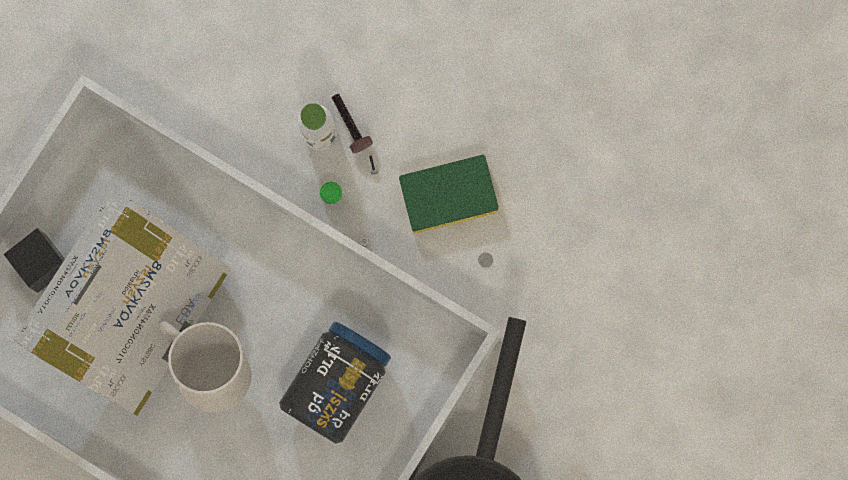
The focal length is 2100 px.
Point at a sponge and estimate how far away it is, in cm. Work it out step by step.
Pixel: (449, 194)
Endpoints: (406, 204), (492, 183)
Span in pixels = √((492 − 406)² + (204 − 183)²) = 89 px
Real span ≈ 10.9 cm
Distance = focal length × real span / span in pixels = 2100 × 10.9 / 89 = 257.2 cm
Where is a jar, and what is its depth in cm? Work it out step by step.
Pixel: (335, 382)
Endpoints: (307, 426), (363, 337)
Span in pixels = √((363 − 307)² + (426 − 337)²) = 105 px
Real span ≈ 12.4 cm
Distance = focal length × real span / span in pixels = 2100 × 12.4 / 105 = 248.0 cm
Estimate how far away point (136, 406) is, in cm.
252.6
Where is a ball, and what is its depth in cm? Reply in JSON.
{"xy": [330, 192], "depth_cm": 258.2}
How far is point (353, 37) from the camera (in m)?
2.640
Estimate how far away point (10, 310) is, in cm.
259.9
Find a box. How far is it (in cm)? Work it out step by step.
Pixel: (121, 302)
Endpoints: (74, 378), (171, 227)
Span in pixels = √((171 − 74)² + (378 − 227)²) = 179 px
Real span ≈ 20.9 cm
Distance = focal length × real span / span in pixels = 2100 × 20.9 / 179 = 245.2 cm
